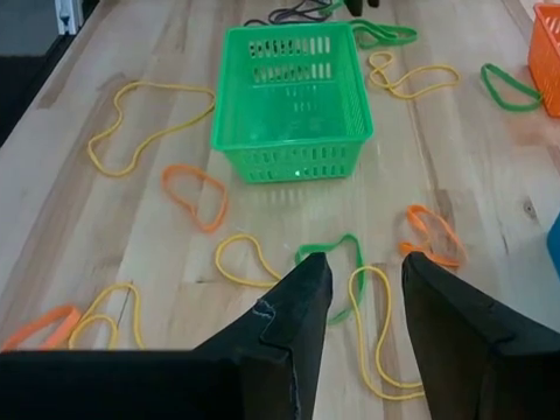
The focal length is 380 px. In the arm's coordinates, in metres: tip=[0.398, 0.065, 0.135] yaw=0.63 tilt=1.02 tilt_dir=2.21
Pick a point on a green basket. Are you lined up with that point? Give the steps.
Green basket: at (292, 126)
Going straight down, the gripper lands at: (359, 387)
Gap right in the picture: about -0.053 m
Gap up in the picture: about 0.218 m
Picture right, in the arm's axes = (cos(yaw), sin(yaw)) = (cos(0.63), sin(0.63)) = (0.808, 0.589)
Picture up, in the arm's axes = (-sin(yaw), cos(yaw)) = (-0.589, 0.808)
Move = gap right * picture right + gap up * picture up = -0.053 * (0.808, 0.589) + 0.218 * (-0.589, 0.808) = (-0.171, 0.145) m
Goal = tip + move = (0.398, 0.065) + (-0.171, 0.145) = (0.227, 0.210) m
Distance to move = sqrt((-0.171)^2 + 0.145^2) = 0.224 m
Lined up (within 0.02 m)? 0.224 >= 0.02, so no
